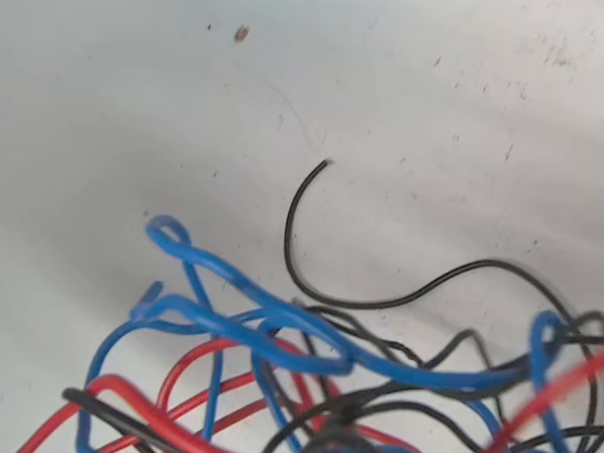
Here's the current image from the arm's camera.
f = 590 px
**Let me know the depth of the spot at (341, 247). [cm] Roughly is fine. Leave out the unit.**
32

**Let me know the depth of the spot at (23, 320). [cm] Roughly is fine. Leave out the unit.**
44

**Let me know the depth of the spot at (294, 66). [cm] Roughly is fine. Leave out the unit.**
39

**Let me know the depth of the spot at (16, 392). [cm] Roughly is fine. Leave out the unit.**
42

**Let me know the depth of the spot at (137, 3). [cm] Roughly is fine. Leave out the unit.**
50

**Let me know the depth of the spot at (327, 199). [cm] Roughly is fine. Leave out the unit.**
34

